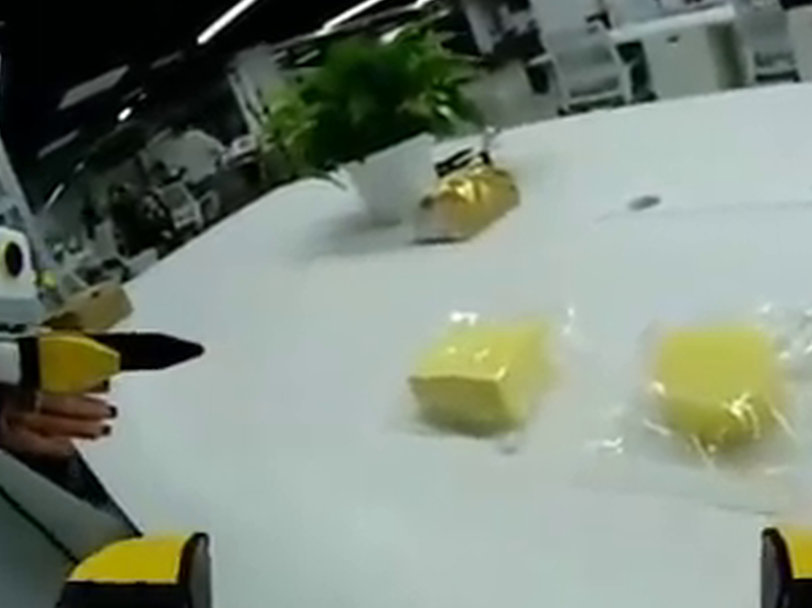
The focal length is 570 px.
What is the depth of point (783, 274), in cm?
42.2
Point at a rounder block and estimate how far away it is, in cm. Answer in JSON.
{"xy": [716, 384], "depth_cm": 29.6}
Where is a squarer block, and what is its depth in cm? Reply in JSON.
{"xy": [481, 373], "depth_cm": 37.9}
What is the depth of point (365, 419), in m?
0.456
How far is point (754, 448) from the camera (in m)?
0.285
